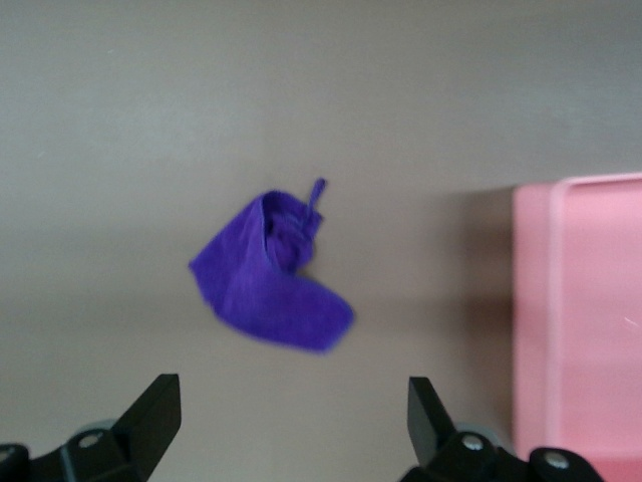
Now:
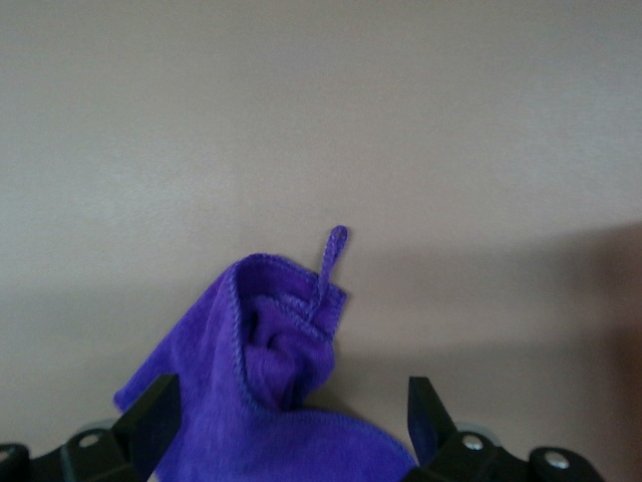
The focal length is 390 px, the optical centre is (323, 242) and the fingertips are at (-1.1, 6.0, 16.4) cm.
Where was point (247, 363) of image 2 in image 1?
[267, 245]
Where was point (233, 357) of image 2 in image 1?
[260, 242]
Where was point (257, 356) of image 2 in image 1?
[272, 243]
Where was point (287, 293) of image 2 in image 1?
[289, 213]
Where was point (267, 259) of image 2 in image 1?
[279, 194]
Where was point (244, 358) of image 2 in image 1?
[266, 243]
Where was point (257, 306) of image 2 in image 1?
[272, 217]
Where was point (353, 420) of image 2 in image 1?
[320, 286]
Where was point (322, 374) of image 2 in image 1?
[305, 259]
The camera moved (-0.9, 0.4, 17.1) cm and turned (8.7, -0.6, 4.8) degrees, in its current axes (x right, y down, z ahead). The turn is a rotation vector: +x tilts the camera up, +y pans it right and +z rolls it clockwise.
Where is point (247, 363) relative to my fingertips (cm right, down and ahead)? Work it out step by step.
Match in image 1: (267, 245)
Lens distortion: small
With the camera's turn undone = (267, 245) rotated by (-8.7, 0.6, -4.8) degrees = (273, 309)
Disparity in y = 309 - 363 = -54 px
Pixels from centre = 309 - 242 = 67 px
Depth = (focal length × move down - pixels from centre × move ahead) / disparity = (390 × 0.4 - 67 × 17.1) / (-54) = (156 - 1145.7) / (-54) = -989.7 / (-54) = 18.3 cm
Right of the camera = (x - centre x) × depth / focal length = (247 - 323) × 18.3 / 390 = -3.6 cm
Down from the camera = (y - centre y) × depth / focal length = (363 - 242) × 18.3 / 390 = 5.7 cm
From the fingertips = (right, down, depth) - fingertips = (-3.6, 5.7, 18.3) - (-1.1, 6.0, 16.4) = (-2.5, -0.3, 1.9) cm
Between the fingers? no
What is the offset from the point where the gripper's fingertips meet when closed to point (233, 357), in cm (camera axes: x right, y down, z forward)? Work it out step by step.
Match in image 1: (260, 242)
Lens distortion: small
With the camera's turn undone = (260, 242) rotated by (-8.7, 0.6, -4.8) degrees = (266, 307)
Disparity in y = 307 - 357 = -50 px
Pixels from centre = 307 - 242 = 65 px
Depth = (focal length × move down - pixels from centre × move ahead) / disparity = (390 × 0.4 - 65 × 17.1) / (-50) = (156 - 1111.5) / (-50) = -955.5 / (-50) = 19.1 cm
Right of the camera = (x - centre x) × depth / focal length = (233 - 323) × 19.1 / 390 = -4.4 cm
Down from the camera = (y - centre y) × depth / focal length = (357 - 242) × 19.1 / 390 = 5.6 cm
From the fingertips = (right, down, depth) - fingertips = (-4.4, 5.6, 19.1) - (-1.1, 6.0, 16.4) = (-3.3, -0.4, 2.7) cm
Between the fingers? no
